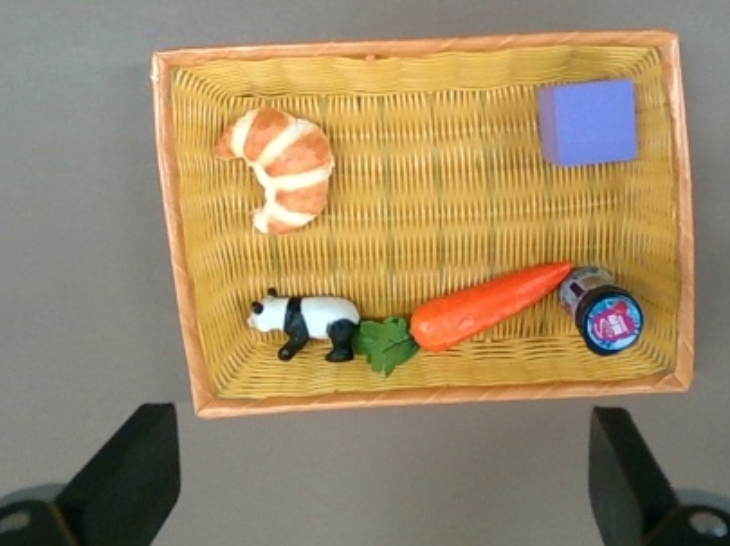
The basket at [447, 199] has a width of 0.279 metres.
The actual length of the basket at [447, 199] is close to 0.396 metres.
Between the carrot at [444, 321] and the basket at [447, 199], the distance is 0.102 metres.
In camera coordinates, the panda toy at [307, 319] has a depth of 0.567 metres.
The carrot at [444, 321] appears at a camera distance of 0.565 metres.
